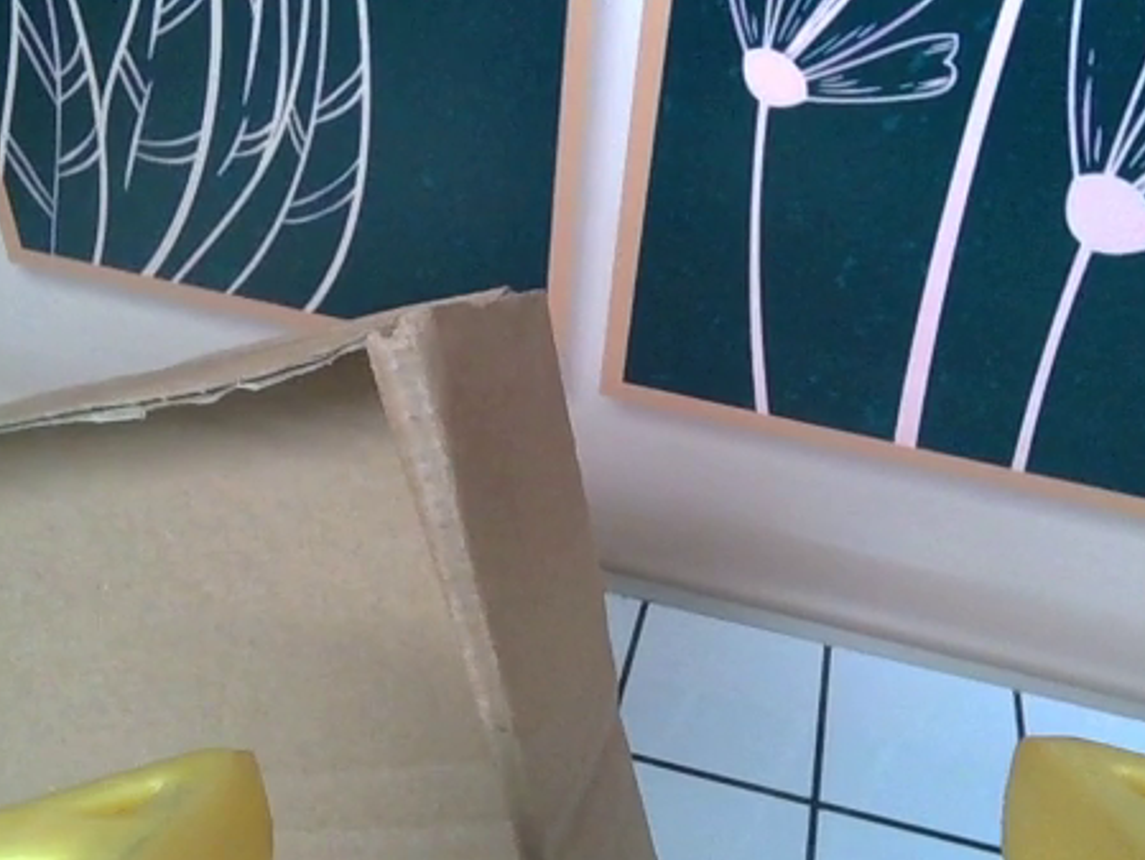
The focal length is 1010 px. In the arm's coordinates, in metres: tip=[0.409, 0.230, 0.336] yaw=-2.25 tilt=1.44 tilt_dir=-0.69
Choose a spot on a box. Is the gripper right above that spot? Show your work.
Box: pixel (128, 595)
Going straight down, the gripper lands: below the image
Offset right in the image: about -0.091 m
Offset up in the image: about 0.084 m
Image right, in the arm's axes = (cos(yaw), sin(yaw)) = (cos(-2.25), sin(-2.25)) = (-0.628, -0.778)
Image up, in the arm's axes = (-sin(yaw), cos(yaw)) = (0.778, -0.628)
Move = offset right * image right + offset up * image up = -0.091 * (-0.628, -0.778) + 0.084 * (0.778, -0.628) = (0.122, 0.018) m
New position = tip + move = (0.409, 0.230) + (0.122, 0.018) = (0.531, 0.248) m
Length of the move = sqrt(0.122^2 + 0.018^2) = 0.123 m
Lined up (within 0.02 m)? 0.123 >= 0.02, so no
